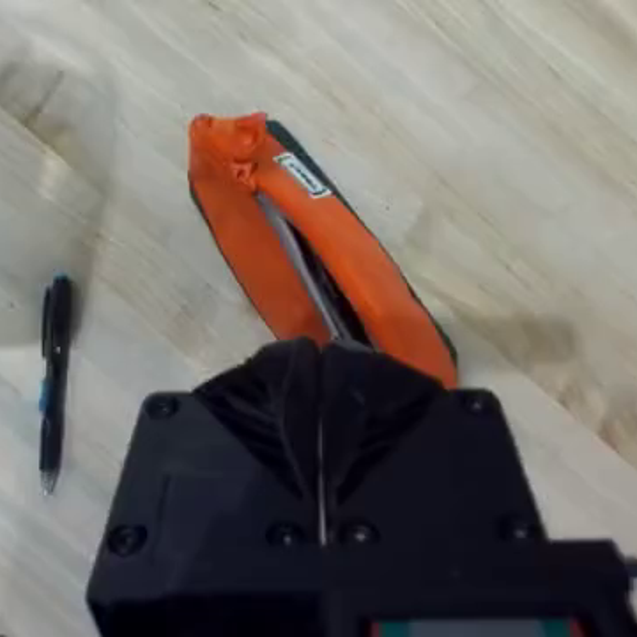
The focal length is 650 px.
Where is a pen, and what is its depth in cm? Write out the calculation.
Pixel: (57, 294)
Opposite edges: (48, 494), (59, 275)
Size in pixels = √((59 − 48)² + (494 − 275)²) = 219 px
Physical size ≈ 14.6 cm
Depth = focal length × physical size / size in pixels = 650 × 14.6 / 219 = 43.3 cm
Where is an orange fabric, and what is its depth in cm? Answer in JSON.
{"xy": [234, 149], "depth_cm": 34.1}
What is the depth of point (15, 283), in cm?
43.6
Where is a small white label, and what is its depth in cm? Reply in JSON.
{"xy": [291, 161], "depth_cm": 37.1}
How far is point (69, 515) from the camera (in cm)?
43.1
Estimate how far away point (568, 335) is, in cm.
43.2
